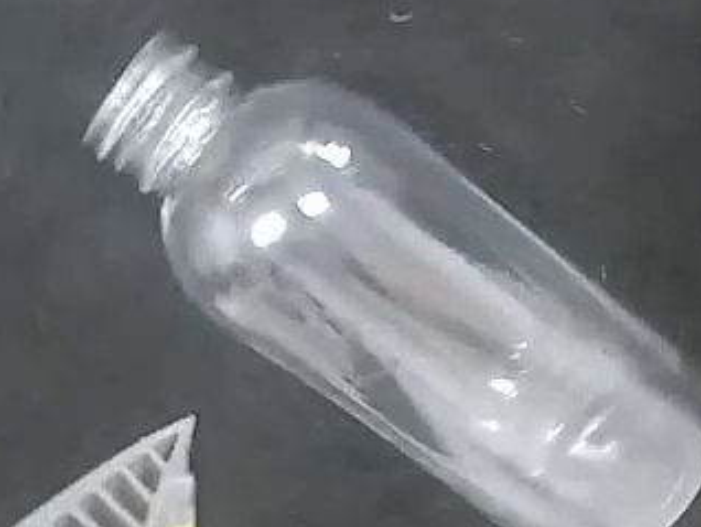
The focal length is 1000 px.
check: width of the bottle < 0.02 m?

No.

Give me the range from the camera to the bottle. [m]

Roughly 0.180 m.

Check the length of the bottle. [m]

Roughly 0.138 m.

